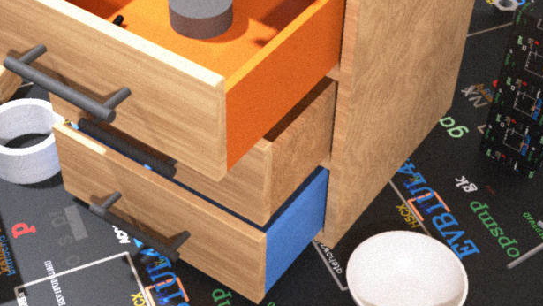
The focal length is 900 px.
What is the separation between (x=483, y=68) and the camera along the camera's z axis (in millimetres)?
1186

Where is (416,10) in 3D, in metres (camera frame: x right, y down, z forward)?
(0.139, -0.137, 0.865)

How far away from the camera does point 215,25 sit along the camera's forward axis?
81.7cm

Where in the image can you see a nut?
[504, 8]

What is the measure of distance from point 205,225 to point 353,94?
0.628ft

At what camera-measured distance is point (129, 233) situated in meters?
0.892

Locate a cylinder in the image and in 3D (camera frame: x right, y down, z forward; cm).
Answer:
(200,9), at (-6.4, -13.1, 81.6)

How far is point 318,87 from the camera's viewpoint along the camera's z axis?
0.954 meters

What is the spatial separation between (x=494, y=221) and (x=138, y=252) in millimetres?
395

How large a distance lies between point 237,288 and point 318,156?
0.160m

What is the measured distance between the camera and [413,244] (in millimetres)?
936

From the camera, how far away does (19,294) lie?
0.915 metres

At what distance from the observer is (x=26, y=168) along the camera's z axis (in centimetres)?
100.7

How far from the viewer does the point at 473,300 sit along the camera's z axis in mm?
924

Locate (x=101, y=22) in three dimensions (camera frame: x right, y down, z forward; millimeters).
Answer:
(-129, -99, 677)
